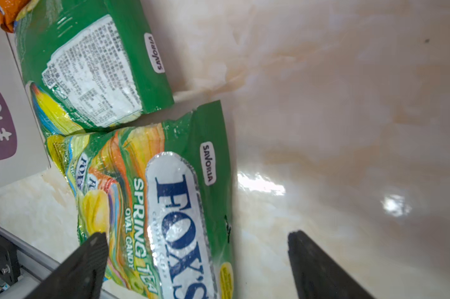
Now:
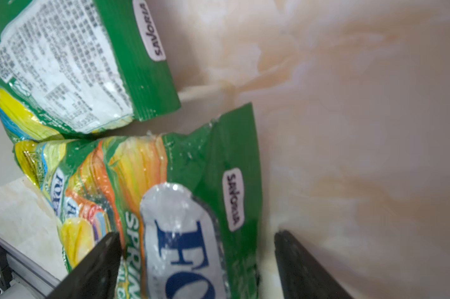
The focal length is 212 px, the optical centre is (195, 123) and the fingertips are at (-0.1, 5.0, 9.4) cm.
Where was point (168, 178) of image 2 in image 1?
[164, 149]
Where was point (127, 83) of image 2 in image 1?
[139, 87]
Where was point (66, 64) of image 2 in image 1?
[97, 75]
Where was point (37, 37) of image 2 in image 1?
[78, 57]
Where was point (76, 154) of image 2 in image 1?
[97, 141]
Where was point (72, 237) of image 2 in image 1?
[91, 205]
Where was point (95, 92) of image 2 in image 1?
[116, 94]
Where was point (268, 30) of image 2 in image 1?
[231, 54]
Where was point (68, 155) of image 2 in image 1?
[91, 143]
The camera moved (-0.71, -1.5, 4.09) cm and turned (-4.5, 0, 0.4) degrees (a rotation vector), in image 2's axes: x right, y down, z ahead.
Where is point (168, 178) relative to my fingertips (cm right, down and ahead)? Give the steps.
Same point in image 1: (164, 149)
Lens distortion: small
With the camera's turn undone = (164, 149) rotated by (4.5, 0, -0.4) degrees = (164, 132)
Parallax in y = 132 − 178 = -46 px
Pixels from centre = 132 − 123 = 9 px
Depth = (focal length × move down − pixels from centre × move ahead) ÷ parallax = (212 × (-1.5) − 9 × 4.09) ÷ (-46) = (-318 − 36.81) ÷ (-46) = -354.81 ÷ (-46) = 7.7 cm
Right of the camera = (x − centre x) × depth ÷ focal length = (168 − 195) × 7.7 ÷ 212 = -1.0 cm
Down from the camera = (y − centre y) × depth ÷ focal length = (178 − 123) × 7.7 ÷ 212 = 2.0 cm
From the fingertips = (right, down, depth) − fingertips = (-1.0, 2.0, 7.7) − (-0.1, 5.0, 9.4) = (-0.9, -3.0, -1.7) cm
Between the fingers? no
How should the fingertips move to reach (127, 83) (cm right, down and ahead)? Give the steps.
Same point in image 1: (139, 87)
Lens distortion: small
With the camera's turn undone = (139, 87) rotated by (4.5, 0, -0.4) degrees = (138, 70)
Parallax in y = 70 − 83 = -13 px
Pixels from centre = 70 − 123 = -53 px
Depth = (focal length × move down − pixels from centre × move ahead) ÷ parallax = (212 × (-1.5) − (-53) × 4.09) ÷ (-13) = (-318 − (-216.77)) ÷ (-13) = -101.23 ÷ (-13) = 7.8 cm
Right of the camera = (x − centre x) × depth ÷ focal length = (127 − 195) × 7.8 ÷ 212 = -2.5 cm
Down from the camera = (y − centre y) × depth ÷ focal length = (83 − 123) × 7.8 ÷ 212 = -1.5 cm
From the fingertips = (right, down, depth) − fingertips = (-2.5, -1.5, 7.8) − (-0.1, 5.0, 9.4) = (-2.4, -6.5, -1.6) cm
Between the fingers? no
